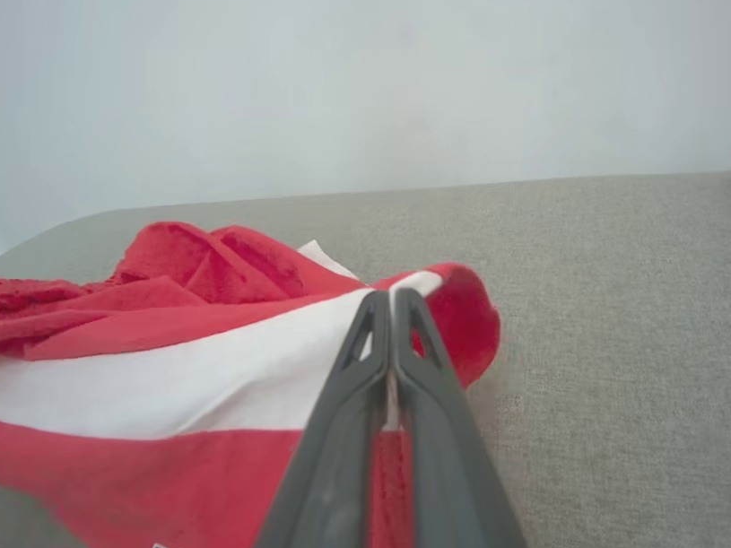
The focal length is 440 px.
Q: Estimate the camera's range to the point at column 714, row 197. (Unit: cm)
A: 29.9 cm.
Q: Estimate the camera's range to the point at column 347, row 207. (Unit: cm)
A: 41.8 cm.
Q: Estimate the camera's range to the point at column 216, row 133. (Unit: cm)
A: 69.6 cm.
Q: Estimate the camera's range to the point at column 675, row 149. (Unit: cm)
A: 47.7 cm.
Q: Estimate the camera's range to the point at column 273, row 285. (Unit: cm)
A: 25.4 cm.
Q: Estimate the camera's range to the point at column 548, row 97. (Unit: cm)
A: 50.2 cm.
